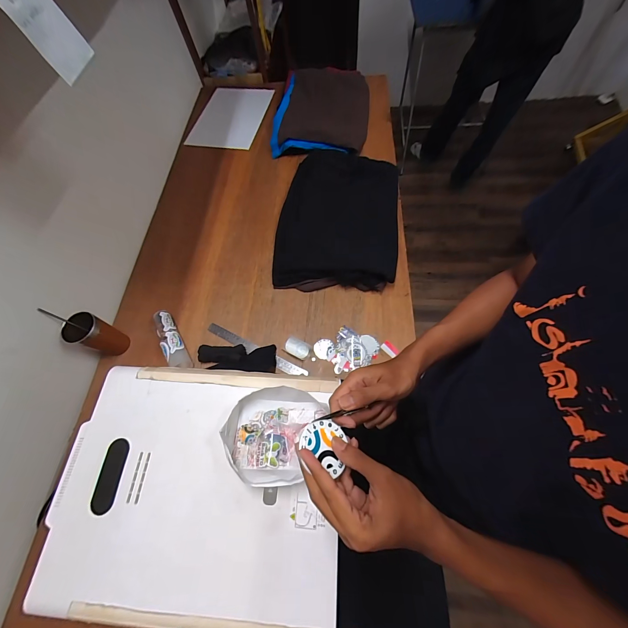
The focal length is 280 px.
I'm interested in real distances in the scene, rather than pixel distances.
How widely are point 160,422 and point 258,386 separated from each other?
20.5cm

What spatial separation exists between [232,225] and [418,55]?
210.3cm

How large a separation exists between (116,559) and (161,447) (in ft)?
0.56

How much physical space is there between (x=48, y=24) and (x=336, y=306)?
714mm

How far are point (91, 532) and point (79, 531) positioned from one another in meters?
0.02

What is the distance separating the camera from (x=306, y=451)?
0.29m

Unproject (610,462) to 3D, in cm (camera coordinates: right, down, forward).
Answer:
(22.2, 11.1, 20.8)

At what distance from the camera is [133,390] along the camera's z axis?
577 mm

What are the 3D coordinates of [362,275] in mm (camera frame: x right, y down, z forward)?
(137, -110, 791)

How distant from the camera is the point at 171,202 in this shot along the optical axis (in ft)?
3.43

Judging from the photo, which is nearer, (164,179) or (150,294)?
(150,294)

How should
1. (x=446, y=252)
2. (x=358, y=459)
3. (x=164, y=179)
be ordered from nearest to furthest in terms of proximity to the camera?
(x=358, y=459), (x=164, y=179), (x=446, y=252)

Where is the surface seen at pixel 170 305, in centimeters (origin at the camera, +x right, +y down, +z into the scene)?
(-44.8, -2.8, 86.6)

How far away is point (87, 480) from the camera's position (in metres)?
0.52

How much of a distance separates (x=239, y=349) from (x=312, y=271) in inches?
11.83

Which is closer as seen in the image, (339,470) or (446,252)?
(339,470)

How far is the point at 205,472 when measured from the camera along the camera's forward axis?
513mm

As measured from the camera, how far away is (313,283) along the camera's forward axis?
0.83 m

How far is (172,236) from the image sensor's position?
3.248 ft

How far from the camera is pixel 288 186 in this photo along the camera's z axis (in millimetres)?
1034

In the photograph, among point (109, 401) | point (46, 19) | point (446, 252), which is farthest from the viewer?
point (446, 252)

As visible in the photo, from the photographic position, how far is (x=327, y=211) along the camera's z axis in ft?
3.44
